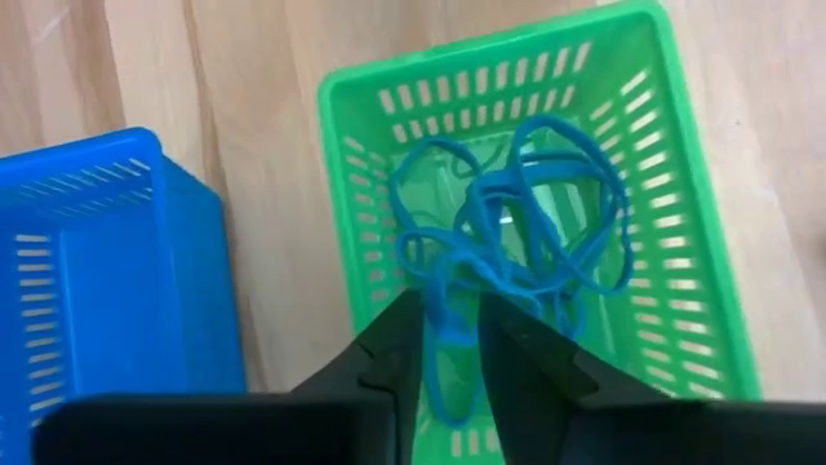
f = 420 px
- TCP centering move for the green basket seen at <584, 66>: 5 centimetres to the right / 6 centimetres up
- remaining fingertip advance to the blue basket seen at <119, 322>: 8 centimetres
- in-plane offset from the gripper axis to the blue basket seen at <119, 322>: 16 centimetres to the left / 6 centimetres down
